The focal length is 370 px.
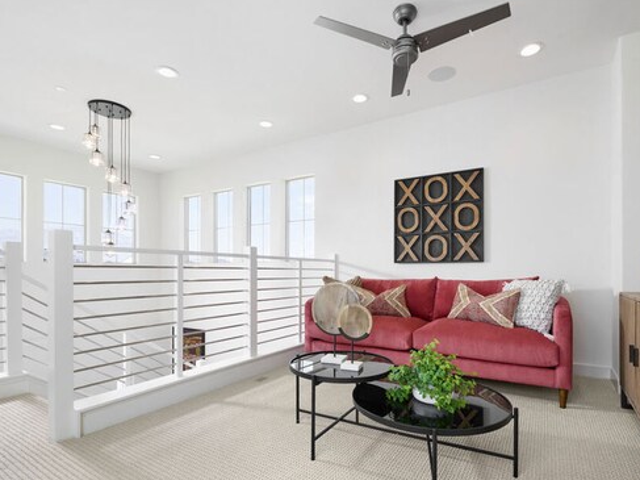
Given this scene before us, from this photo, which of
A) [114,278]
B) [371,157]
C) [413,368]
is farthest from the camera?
[114,278]

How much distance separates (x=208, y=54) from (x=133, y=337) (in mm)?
4798

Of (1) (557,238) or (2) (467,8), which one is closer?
(2) (467,8)

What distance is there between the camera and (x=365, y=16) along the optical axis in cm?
258

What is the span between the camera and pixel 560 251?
3.32 meters

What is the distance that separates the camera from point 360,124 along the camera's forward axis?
15.1ft

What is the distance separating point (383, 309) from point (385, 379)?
151cm

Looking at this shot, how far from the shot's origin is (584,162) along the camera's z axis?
10.6ft

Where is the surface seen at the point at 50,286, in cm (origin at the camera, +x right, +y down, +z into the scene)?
(-154, 27, 217)

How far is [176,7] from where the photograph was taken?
8.37ft

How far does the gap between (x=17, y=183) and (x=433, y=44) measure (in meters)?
5.89

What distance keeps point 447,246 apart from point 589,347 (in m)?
1.55

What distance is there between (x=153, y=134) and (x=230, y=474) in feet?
14.8

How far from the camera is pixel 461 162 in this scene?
388 cm

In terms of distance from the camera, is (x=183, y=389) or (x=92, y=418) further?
(x=183, y=389)

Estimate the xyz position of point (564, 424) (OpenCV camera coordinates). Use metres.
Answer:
(1.53, 1.15, 2.20)

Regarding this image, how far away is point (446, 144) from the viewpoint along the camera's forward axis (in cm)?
399

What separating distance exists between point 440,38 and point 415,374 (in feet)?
6.50

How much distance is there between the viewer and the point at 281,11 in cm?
256

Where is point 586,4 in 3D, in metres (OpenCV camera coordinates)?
(1.81, -1.59, 2.41)

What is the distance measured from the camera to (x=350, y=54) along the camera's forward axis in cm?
307

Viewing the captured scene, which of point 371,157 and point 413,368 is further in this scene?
point 371,157

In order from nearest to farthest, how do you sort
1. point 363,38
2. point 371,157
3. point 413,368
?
point 413,368
point 363,38
point 371,157
